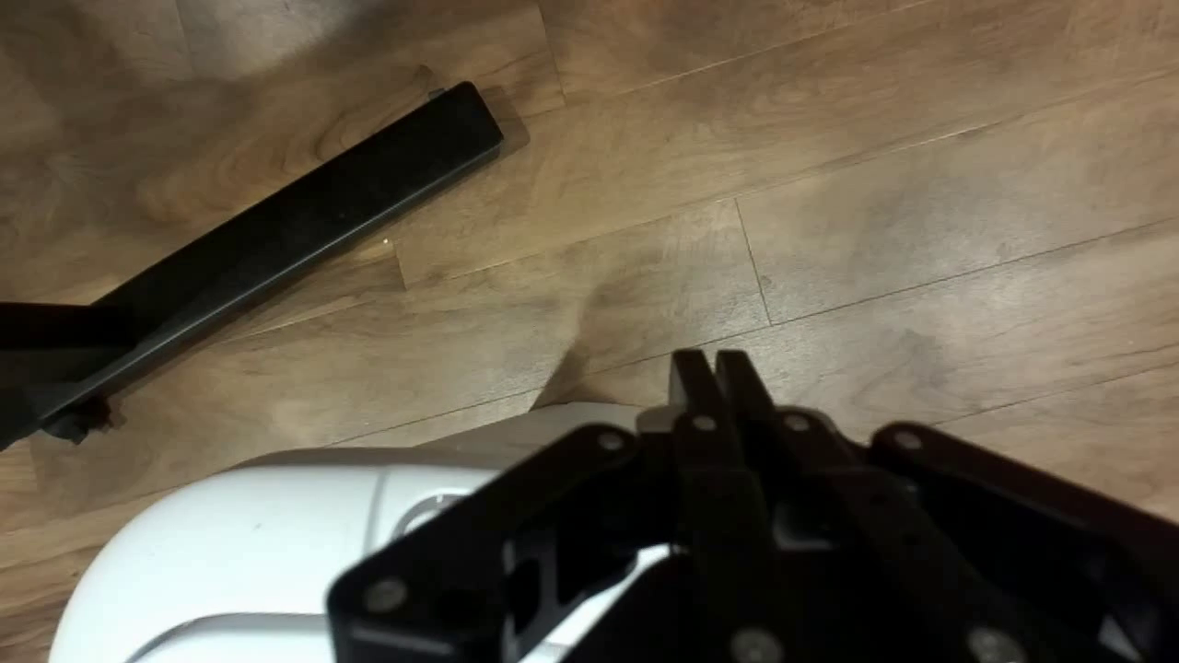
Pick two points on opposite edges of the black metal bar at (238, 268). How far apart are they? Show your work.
Actual size ≈ 8.6 cm
Opposite edges: (214, 230), (257, 299)
Size in pixels = √((257 − 214)² + (299 − 230)²) = 81 px
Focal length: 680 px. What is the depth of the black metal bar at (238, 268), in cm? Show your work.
Depth = focal length × actual size / size in pixels = 680 × 8.6 / 81 = 72.2 cm
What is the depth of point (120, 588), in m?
0.207
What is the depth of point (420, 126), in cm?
71.6
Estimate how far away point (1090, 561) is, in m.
0.096
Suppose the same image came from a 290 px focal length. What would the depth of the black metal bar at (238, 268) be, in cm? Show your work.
Depth = focal length × actual size / size in pixels = 290 × 8.6 / 81 = 30.8 cm
